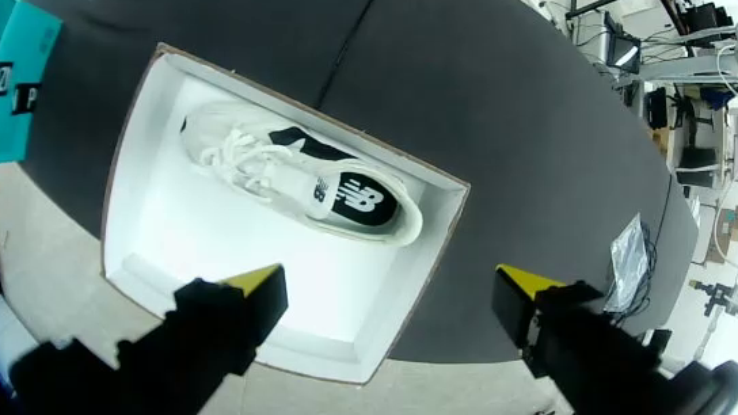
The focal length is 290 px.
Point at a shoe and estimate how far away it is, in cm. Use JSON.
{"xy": [255, 149], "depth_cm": 25.9}
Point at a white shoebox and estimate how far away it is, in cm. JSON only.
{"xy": [178, 227], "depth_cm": 30.9}
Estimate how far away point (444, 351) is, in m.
0.444
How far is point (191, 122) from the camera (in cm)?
26.2
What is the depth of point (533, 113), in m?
0.449
